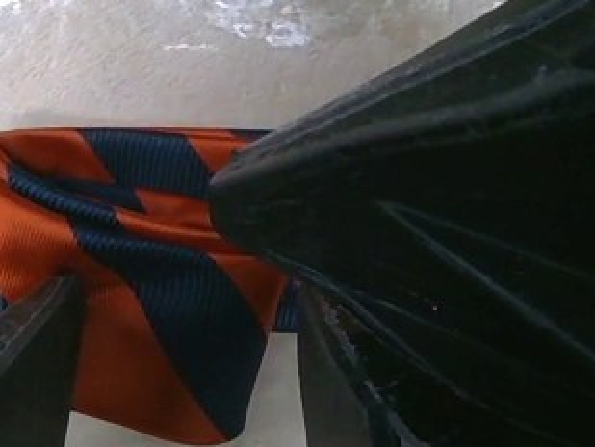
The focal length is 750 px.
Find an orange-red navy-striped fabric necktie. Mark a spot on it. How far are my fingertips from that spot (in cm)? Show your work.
Where the fingertips would meet: at (186, 302), depth ≈ 14.8 cm
Orange-red navy-striped fabric necktie: at (97, 205), depth ≈ 14.5 cm
Forward = object depth - fingertip depth = 14.5 - 14.8 = -0.3 cm
Right of the fingertips ≈ -1.7 cm
Down from the fingertips ≈ -1.9 cm
Straight-line distance = √(forward² + right² + down²) = √((-0.3)² + (-1.7)² + (-1.9)²) = 2.6 cm
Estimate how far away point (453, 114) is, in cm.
8.0
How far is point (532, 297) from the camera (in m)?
0.087
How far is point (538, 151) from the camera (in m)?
0.074
